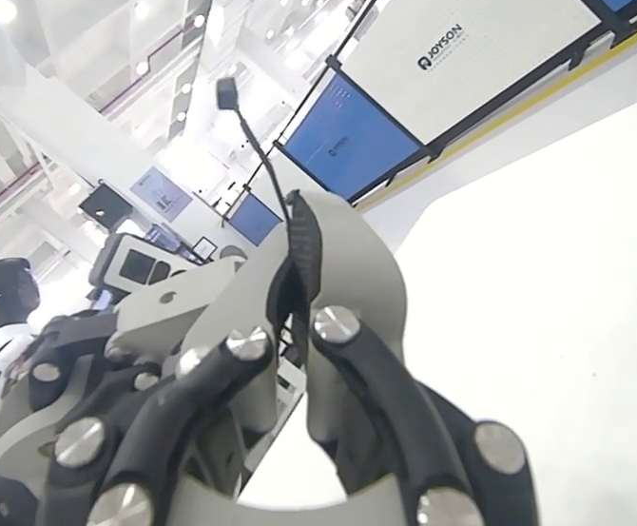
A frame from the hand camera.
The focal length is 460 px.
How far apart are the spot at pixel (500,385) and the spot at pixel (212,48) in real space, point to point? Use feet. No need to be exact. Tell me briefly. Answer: Just about 26 feet.
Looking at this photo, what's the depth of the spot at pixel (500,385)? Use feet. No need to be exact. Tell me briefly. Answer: That's 1 foot.
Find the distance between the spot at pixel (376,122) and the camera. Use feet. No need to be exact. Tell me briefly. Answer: Close to 10 feet.
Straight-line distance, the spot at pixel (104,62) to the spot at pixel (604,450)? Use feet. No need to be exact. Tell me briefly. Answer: Looks like 27 feet.
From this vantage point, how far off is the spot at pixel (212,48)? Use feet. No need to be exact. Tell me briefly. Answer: I'd say 23 feet.
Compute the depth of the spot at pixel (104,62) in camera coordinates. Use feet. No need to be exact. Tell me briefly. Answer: Depth: 22 feet.
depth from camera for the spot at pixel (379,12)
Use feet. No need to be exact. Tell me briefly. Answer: The depth is 8 feet.
